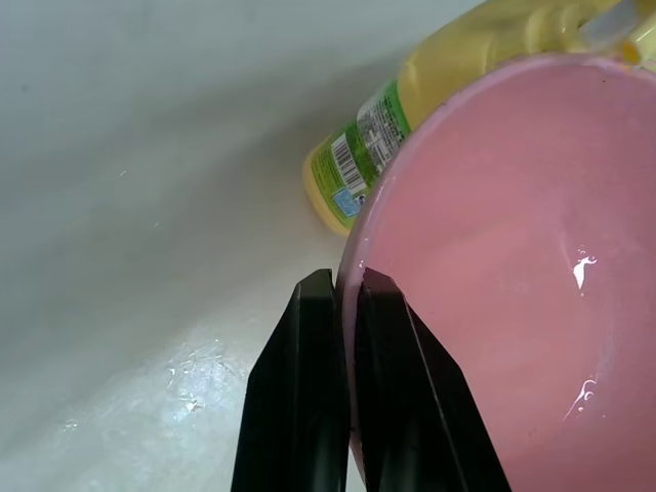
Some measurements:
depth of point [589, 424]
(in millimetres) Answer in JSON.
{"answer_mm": 146}
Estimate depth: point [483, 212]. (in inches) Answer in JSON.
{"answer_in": 5}
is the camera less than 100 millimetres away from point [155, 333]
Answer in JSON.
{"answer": false}
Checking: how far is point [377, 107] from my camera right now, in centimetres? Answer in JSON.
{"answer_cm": 18}
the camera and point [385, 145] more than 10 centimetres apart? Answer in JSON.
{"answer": true}
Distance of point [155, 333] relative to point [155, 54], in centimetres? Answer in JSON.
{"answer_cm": 17}
